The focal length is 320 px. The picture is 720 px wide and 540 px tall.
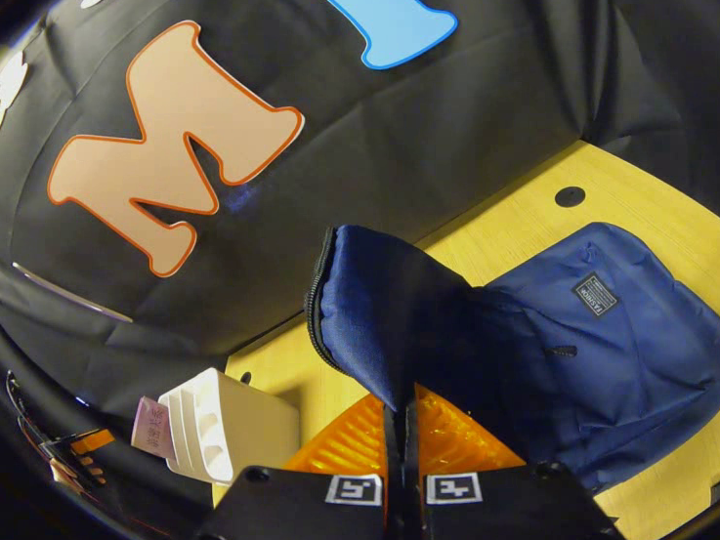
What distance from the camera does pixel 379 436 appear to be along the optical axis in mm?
95

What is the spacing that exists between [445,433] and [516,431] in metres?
0.194

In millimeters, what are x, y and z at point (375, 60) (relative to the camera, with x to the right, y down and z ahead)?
(9, -332, 344)

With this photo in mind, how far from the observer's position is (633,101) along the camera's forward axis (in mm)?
330

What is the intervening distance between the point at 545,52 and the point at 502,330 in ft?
1.694

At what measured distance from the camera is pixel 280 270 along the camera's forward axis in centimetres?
53.3

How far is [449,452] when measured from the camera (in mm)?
82

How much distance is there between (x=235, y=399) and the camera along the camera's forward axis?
15.53 inches

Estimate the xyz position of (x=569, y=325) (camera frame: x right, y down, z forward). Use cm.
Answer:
(20.3, 6.6, 25.3)

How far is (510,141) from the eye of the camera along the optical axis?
44.6cm

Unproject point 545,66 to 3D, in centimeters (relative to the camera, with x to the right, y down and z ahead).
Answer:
(30.0, -39.3, 34.9)

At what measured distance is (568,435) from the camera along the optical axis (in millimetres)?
184

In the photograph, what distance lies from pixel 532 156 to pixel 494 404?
0.484 m

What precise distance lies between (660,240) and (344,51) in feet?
1.745

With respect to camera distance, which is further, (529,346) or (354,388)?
(354,388)

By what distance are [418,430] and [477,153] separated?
0.488 meters

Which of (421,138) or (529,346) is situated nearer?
(529,346)

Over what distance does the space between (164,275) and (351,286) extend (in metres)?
0.476

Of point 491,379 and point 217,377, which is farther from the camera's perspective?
point 217,377

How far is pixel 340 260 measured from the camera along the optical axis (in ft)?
0.515

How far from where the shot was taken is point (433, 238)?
1.920ft
